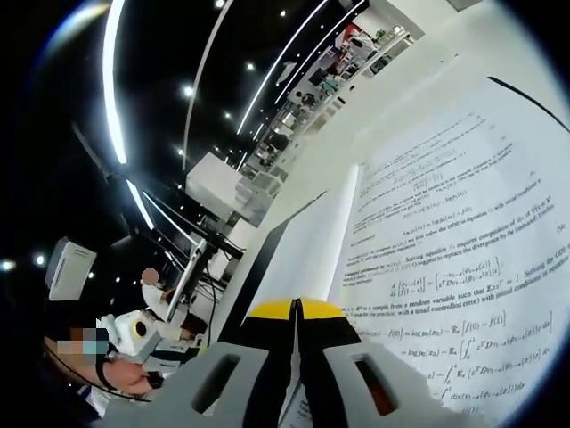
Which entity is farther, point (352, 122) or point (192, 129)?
point (192, 129)

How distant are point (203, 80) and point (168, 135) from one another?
1.242 metres

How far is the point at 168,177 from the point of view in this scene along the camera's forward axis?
3.642 meters

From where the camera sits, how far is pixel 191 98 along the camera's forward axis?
245.8 centimetres

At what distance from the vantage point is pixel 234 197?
428.2 cm

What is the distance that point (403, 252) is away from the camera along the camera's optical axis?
87 mm

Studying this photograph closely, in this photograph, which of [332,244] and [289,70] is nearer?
[332,244]

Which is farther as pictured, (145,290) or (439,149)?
(145,290)

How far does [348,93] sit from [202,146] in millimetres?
3743

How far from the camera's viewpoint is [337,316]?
83 millimetres

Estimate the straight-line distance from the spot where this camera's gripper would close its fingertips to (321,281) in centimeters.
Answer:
2.8

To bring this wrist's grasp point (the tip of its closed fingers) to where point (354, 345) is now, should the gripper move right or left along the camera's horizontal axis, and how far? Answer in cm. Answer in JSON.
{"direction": "right", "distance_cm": 2.0}

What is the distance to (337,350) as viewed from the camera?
0.178 ft

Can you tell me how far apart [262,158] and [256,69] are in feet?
7.942

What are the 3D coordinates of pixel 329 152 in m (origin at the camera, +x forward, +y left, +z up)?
(0.421, -0.088, 0.156)

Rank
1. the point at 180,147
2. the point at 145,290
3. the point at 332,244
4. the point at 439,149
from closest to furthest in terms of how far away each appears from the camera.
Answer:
the point at 439,149 < the point at 332,244 < the point at 145,290 < the point at 180,147

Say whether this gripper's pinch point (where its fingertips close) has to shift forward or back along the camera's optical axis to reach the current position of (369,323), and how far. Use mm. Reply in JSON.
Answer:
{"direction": "back", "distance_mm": 47}

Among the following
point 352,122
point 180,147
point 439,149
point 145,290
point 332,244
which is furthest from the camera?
point 180,147

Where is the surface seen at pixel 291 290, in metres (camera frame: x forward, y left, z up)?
(0.177, 0.000, -0.072)

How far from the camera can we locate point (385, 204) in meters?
0.126

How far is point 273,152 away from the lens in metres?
4.898

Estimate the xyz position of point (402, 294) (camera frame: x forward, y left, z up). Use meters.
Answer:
(0.073, -0.052, -0.036)

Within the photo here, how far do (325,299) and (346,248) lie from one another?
4.2 centimetres

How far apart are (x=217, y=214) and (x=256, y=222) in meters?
1.184

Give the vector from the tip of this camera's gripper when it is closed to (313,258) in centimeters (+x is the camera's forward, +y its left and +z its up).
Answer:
(5.1, -1.7, 2.3)

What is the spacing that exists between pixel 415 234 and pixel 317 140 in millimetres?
716

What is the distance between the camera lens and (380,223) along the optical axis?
0.119m
